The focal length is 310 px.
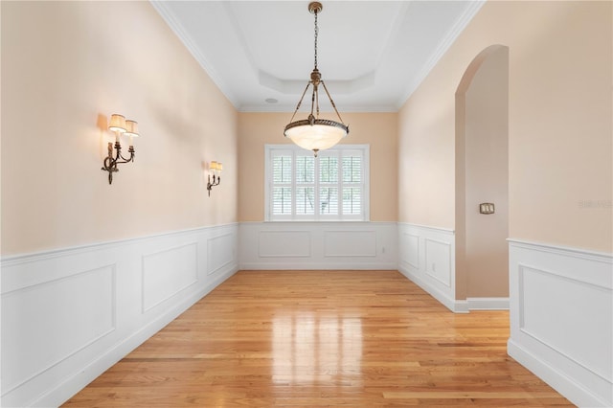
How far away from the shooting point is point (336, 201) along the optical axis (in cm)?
618

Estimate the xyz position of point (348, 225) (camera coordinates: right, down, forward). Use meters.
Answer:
(0.82, 0.42, 6.05)

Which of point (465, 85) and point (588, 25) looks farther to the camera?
point (465, 85)

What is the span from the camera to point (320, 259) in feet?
19.8

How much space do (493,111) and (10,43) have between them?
435cm

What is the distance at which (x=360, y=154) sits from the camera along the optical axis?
615 centimetres

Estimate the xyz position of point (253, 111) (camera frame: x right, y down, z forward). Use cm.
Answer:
(-104, -181, 605)

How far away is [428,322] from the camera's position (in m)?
3.25

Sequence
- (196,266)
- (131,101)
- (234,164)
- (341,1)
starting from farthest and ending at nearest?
(234,164) → (196,266) → (341,1) → (131,101)

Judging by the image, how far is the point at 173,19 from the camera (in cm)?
321

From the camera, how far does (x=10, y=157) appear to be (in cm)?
158

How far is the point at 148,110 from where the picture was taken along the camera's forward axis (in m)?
2.86

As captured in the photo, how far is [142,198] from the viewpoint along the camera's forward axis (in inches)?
108

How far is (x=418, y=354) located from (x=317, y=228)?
368cm

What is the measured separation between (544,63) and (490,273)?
7.83ft

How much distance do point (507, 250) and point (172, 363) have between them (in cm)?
374

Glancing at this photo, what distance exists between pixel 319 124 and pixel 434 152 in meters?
1.95

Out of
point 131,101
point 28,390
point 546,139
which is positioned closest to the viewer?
point 28,390

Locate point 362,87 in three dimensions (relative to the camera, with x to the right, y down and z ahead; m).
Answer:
(0.94, -1.95, 5.17)

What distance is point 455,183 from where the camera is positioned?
353 centimetres

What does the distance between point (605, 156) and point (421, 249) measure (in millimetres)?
3068

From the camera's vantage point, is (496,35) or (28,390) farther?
(496,35)

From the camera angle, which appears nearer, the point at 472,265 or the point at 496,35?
the point at 496,35
